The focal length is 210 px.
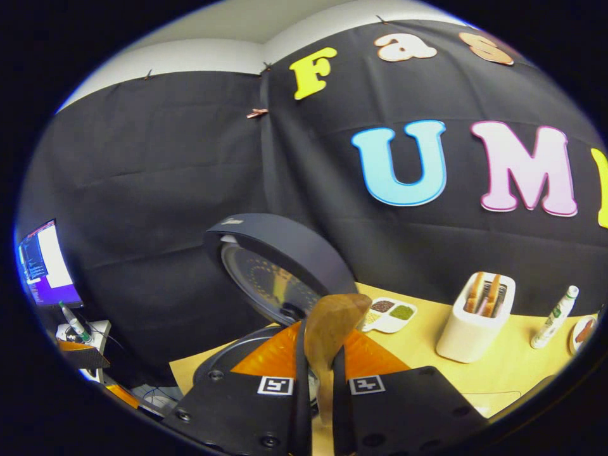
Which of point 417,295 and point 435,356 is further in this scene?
point 417,295

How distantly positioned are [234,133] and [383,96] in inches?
29.03

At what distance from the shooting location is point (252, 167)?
988mm

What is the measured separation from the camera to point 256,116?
0.93 metres

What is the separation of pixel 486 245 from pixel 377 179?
47.2cm

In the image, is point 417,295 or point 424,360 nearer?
point 424,360

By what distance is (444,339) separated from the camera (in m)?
0.30

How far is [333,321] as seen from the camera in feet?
0.30

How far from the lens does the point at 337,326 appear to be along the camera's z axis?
9.2 centimetres

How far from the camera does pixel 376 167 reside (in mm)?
672

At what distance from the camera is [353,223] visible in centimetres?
78.2

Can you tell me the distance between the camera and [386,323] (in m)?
0.48

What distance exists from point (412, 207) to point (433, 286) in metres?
0.34

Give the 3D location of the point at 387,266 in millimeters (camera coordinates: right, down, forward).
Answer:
(324, 171, 729)

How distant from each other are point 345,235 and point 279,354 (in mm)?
753

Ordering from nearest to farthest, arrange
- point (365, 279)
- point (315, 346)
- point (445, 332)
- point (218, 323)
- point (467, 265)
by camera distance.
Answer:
point (315, 346)
point (445, 332)
point (467, 265)
point (365, 279)
point (218, 323)

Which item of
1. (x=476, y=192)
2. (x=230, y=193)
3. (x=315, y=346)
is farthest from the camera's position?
(x=230, y=193)

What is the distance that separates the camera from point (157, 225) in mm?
819

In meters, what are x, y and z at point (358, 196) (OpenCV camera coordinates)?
(0.206, -0.138, 0.753)

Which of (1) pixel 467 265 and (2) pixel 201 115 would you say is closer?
(1) pixel 467 265

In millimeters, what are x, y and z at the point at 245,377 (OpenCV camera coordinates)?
(-27, 73, 63)

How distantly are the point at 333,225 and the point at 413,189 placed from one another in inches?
14.12

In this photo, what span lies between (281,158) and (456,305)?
94.9 centimetres
